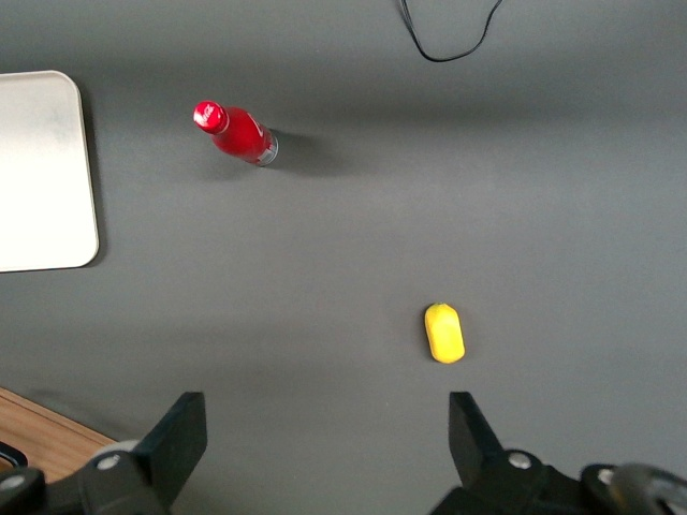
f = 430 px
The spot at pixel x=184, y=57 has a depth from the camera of 558 mm.
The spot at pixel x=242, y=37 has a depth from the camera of 554 mm.
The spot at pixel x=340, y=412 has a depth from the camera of 622 mm.
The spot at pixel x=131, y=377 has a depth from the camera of 615 mm.
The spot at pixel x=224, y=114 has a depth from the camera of 398 mm.
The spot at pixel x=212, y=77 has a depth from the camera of 561 mm.
